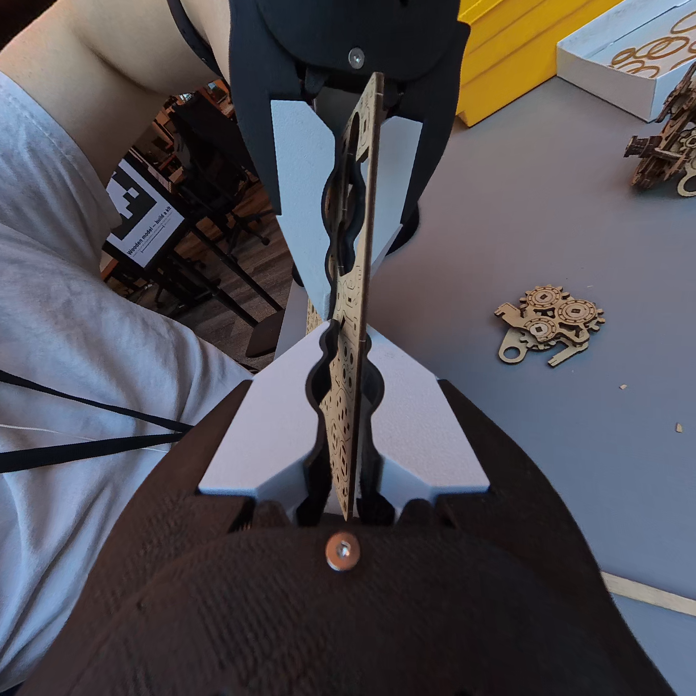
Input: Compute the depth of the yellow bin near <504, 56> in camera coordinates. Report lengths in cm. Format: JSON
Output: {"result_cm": 34.6}
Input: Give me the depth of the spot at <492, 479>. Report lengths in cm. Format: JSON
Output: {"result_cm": 6.6}
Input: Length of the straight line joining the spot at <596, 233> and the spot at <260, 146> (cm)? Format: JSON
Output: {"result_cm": 24.6}
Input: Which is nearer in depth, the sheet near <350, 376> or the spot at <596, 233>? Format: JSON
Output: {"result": "sheet near <350, 376>"}
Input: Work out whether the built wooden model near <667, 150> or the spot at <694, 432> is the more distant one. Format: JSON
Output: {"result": "built wooden model near <667, 150>"}
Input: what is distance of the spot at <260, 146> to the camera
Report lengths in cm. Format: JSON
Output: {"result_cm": 11.6}
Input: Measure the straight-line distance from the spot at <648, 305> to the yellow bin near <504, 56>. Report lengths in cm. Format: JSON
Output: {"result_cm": 36.1}
